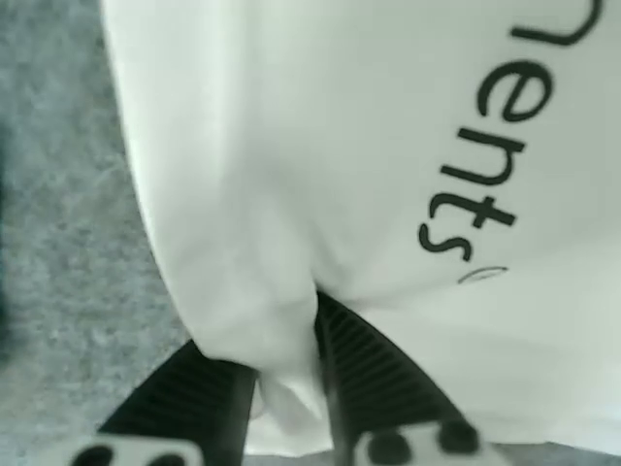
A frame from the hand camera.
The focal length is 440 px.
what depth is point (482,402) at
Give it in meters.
0.168 m.
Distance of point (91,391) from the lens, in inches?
5.3 in.
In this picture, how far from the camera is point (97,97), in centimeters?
7.4 cm.
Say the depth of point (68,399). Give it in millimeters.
137 mm.
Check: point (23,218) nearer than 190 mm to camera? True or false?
True.
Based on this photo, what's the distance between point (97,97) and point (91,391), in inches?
3.9 in.
